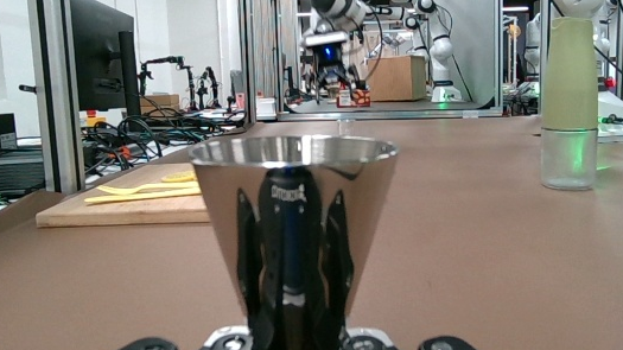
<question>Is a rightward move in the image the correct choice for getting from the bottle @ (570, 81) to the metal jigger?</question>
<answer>no</answer>
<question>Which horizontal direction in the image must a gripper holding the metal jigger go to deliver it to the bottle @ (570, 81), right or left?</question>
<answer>right</answer>
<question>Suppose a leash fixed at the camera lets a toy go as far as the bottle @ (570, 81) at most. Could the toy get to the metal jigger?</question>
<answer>yes</answer>
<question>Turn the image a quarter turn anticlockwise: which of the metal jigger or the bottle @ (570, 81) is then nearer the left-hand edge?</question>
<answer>the bottle</answer>
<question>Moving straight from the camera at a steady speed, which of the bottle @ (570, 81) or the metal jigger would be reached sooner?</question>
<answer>the metal jigger</answer>
